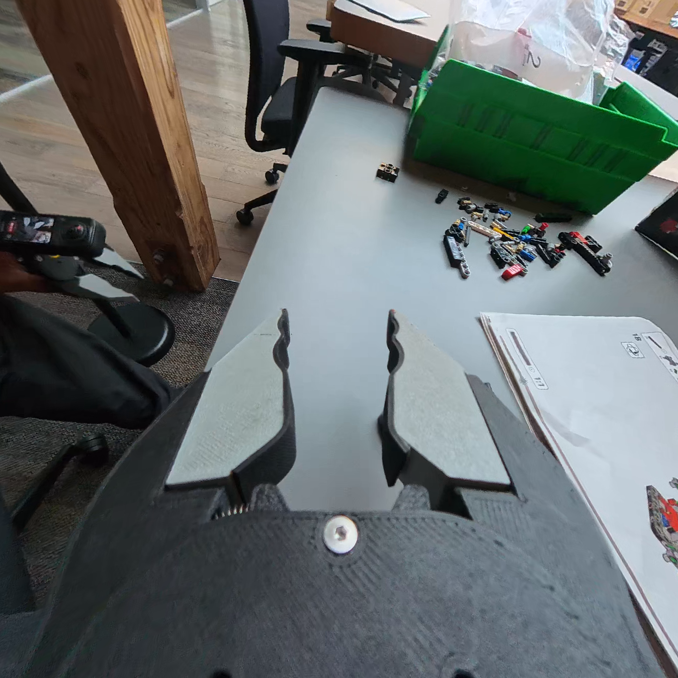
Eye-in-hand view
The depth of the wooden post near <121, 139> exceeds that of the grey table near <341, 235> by 0.369 m.
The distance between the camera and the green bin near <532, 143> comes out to 0.337 m.
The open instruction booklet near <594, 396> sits 0.217 m from the camera.
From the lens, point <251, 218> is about 1.268 m away.
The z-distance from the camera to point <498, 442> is 0.071 m.
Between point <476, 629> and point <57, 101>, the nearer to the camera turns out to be point <476, 629>.
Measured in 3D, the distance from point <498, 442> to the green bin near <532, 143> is 0.416 m.
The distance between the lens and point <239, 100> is 1.998 m.
